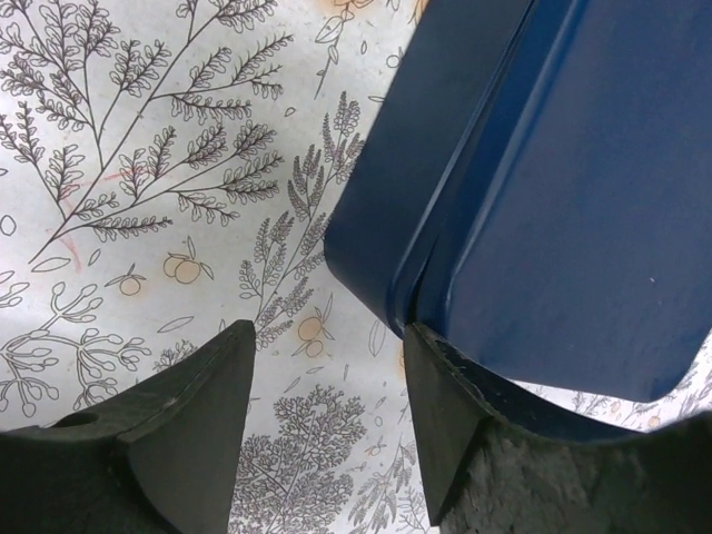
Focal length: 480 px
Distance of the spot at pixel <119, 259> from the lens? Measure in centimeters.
Looks like 16.1 centimeters.
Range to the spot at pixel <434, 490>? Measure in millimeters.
It's 108 millimeters away.
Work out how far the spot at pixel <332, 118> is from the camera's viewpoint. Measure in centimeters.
17.8 centimeters from the camera.
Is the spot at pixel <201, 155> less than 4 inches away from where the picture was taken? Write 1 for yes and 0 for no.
0
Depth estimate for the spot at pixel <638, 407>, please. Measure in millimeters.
Looks like 380 millimeters.
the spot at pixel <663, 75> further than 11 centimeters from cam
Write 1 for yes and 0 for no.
1
